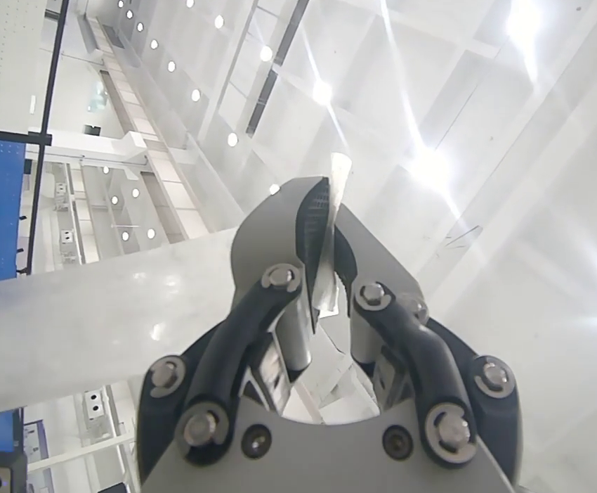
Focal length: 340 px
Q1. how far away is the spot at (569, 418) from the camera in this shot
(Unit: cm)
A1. 508.4 cm.

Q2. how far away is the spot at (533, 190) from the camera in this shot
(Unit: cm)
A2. 489.4 cm.

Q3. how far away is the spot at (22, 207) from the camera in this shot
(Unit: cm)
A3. 231.8 cm.

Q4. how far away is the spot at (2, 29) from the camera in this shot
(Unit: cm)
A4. 160.5 cm.

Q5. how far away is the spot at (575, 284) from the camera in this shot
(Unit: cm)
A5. 474.6 cm.

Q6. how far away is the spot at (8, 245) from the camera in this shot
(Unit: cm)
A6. 238.9 cm.

